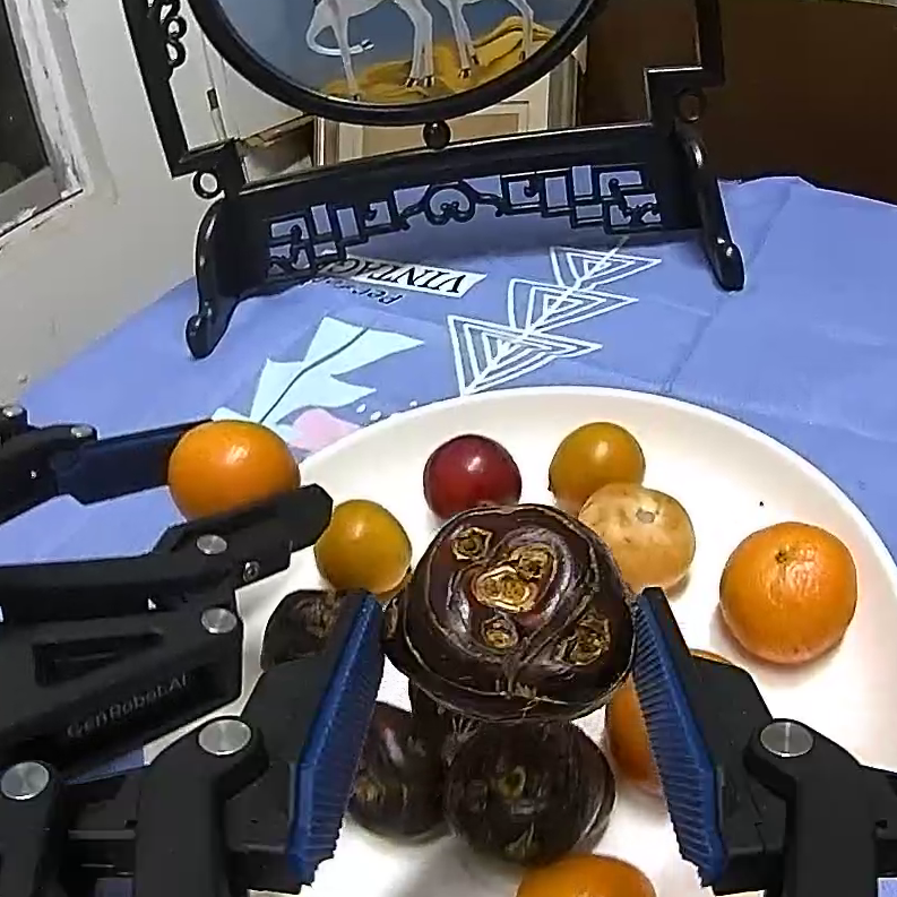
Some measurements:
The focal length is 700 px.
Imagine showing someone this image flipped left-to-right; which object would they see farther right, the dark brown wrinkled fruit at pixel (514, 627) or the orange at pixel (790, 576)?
The dark brown wrinkled fruit.
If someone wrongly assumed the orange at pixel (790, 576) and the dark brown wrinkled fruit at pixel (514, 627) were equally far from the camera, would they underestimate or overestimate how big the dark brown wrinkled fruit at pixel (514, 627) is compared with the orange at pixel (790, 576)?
Overestimate.
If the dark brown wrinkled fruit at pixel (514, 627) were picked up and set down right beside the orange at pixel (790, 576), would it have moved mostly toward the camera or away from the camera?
Away from the camera.
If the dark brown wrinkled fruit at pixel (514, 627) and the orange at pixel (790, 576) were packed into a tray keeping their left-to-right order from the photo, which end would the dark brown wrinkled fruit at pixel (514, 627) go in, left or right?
Left.
